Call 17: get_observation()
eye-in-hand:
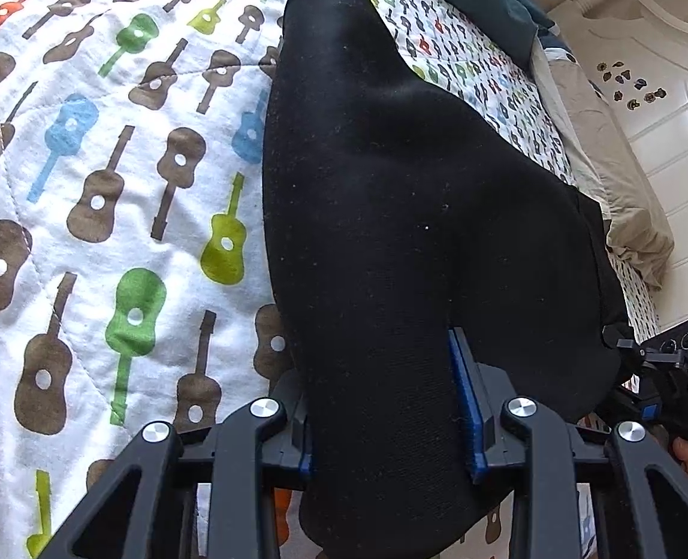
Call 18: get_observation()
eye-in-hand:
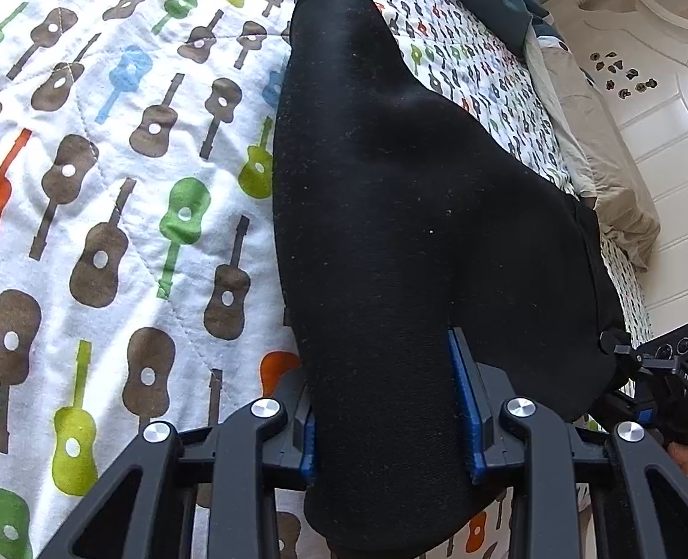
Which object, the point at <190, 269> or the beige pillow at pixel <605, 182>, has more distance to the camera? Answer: The beige pillow at pixel <605, 182>.
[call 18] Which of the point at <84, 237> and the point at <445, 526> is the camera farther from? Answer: The point at <84, 237>.
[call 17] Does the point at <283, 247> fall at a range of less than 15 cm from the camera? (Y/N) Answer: Y.
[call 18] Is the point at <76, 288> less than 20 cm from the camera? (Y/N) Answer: Y.
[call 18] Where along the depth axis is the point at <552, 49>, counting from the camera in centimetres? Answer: 63.1 cm.
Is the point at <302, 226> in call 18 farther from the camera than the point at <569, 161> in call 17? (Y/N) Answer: N.
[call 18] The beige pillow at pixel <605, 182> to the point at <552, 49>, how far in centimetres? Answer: 39.8 cm.
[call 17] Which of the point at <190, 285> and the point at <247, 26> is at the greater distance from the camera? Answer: The point at <247, 26>.
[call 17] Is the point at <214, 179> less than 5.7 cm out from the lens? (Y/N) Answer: N.
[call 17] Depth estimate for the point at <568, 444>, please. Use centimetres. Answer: 6.1 cm.
